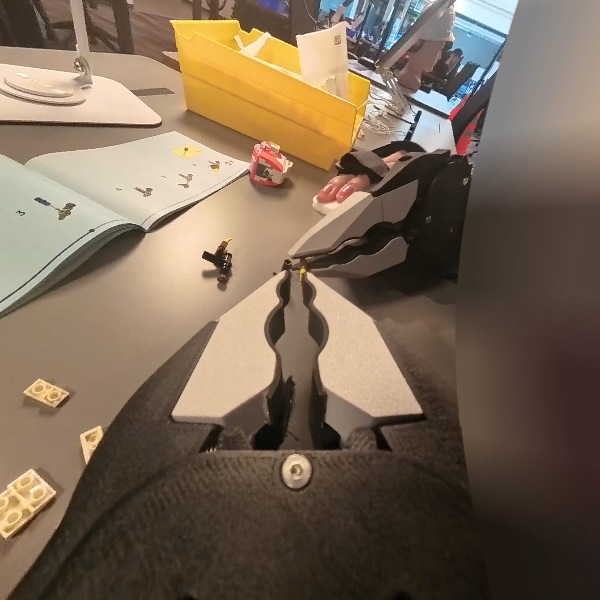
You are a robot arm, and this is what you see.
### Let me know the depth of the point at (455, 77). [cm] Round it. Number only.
308

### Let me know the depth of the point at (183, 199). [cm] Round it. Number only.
26

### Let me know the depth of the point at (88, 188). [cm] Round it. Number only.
23

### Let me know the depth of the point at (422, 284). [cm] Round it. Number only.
30

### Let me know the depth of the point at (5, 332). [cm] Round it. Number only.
14

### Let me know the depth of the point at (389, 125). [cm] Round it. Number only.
81

